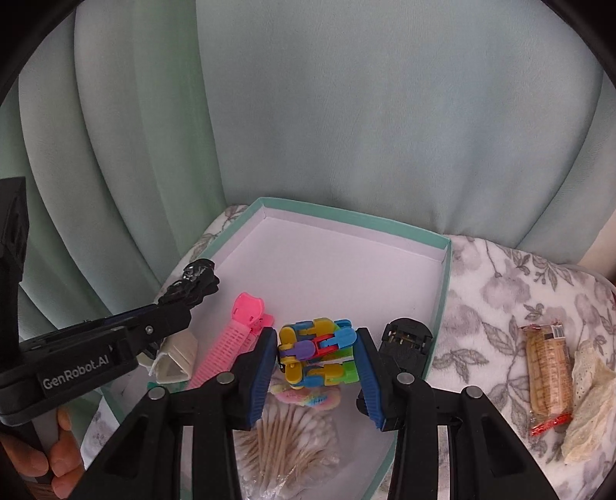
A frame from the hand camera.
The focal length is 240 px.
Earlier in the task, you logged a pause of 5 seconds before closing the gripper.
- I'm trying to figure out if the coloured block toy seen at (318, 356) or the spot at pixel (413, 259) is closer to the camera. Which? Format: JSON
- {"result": "coloured block toy seen at (318, 356)"}
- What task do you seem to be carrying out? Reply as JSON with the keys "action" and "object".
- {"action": "picking up or placing", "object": "multicoloured plastic toy"}
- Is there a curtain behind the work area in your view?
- Yes, there is.
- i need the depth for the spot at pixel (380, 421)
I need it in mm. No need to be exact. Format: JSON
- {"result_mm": 62}
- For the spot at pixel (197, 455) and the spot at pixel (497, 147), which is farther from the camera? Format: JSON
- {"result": "spot at pixel (497, 147)"}
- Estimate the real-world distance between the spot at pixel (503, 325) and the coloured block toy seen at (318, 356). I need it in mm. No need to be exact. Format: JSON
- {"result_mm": 180}
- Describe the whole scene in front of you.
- My gripper is holding a colourful plastic toy over a white box with a teal rim, which also contains a pink item, a black object and a bundle of cotton swabs. The box rests on a floral-patterned cloth, with a packaged snack-like item and a crumpled pale item to the right. Pale green-grey curtains hang behind, and part of a hand is visible at the lower left.
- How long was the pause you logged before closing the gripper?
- 5 seconds
